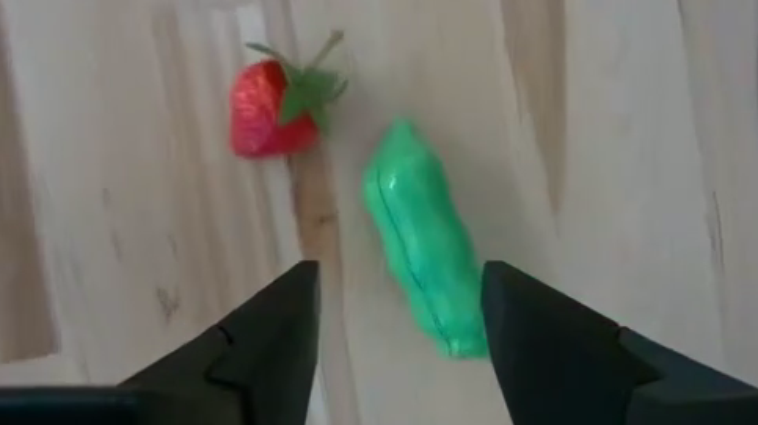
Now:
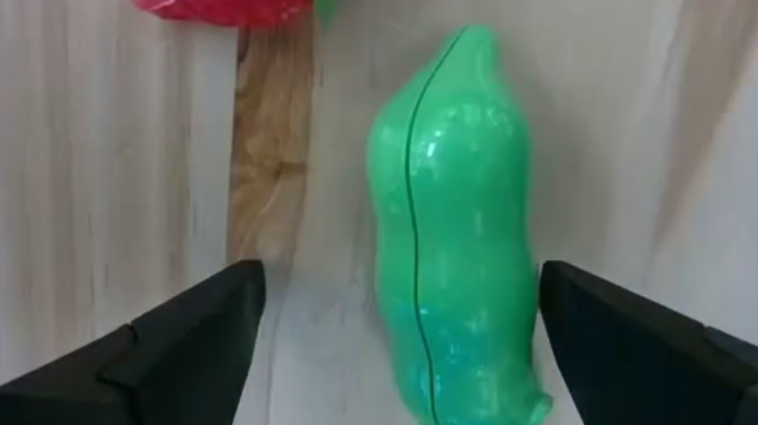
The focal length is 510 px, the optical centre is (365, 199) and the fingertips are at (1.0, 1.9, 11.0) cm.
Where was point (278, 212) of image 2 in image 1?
[326, 243]
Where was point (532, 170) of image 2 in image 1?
[450, 176]
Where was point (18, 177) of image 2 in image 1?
[192, 256]
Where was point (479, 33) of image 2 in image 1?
[402, 125]
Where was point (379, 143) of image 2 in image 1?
[367, 192]
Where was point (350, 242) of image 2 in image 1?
[370, 251]
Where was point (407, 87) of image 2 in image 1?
[373, 159]
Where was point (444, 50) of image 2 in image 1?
[387, 134]
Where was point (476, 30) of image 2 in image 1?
[400, 119]
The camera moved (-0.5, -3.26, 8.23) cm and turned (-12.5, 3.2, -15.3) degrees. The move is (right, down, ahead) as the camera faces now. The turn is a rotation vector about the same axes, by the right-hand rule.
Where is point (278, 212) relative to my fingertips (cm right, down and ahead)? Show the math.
Same point in image 1: (326, 243)
Lens distortion: small
With the camera's turn undone = (326, 243) rotated by (12.5, -3.2, 15.3) degrees = (302, 117)
Parallax in y = 117 - 212 = -95 px
Pixels from centre = 117 - 199 = -82 px
Depth = (focal length · move down - pixels from centre · move ahead) / parallax = (510 · (-3.26) - (-82) · 8.23) / (-95) = (-1662.6 - (-674.86)) / (-95) = -987.74 / (-95) = 10.4 cm
Right of the camera = (x - centre x) · depth / focal length = (278 - 365) · 10.4 / 510 = -1.8 cm
Down from the camera = (y - centre y) · depth / focal length = (212 - 199) · 10.4 / 510 = 0.3 cm
Offset = (right, down, depth) - fingertips = (-1.8, 0.3, 10.4) - (1.0, 1.9, 11.0) = (-2.8, -1.6, -0.6) cm
Between the fingers? maybe
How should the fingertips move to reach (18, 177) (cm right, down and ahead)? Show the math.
Same point in image 1: (192, 256)
Lens distortion: small
With the camera's turn undone = (192, 256) rotated by (12.5, -3.2, 15.3) degrees = (164, 92)
Parallax in x = 164 - 18 = 146 px
Pixels from centre = 164 - 365 = -201 px
Depth = (focal length · move right - pixels from centre · move ahead) / parallax = (510 · (-0.5) - (-201) · 8.23) / 146 = (-255 - (-1654.23)) / 146 = 1399.23 / 146 = 9.6 cm
Right of the camera = (x - centre x) · depth / focal length = (18 - 365) · 9.6 / 510 = -6.5 cm
Down from the camera = (y - centre y) · depth / focal length = (177 - 199) · 9.6 / 510 = -0.4 cm
Offset = (right, down, depth) - fingertips = (-6.5, -0.4, 9.6) - (1.0, 1.9, 11.0) = (-7.5, -2.3, -1.4) cm
Between the fingers? no
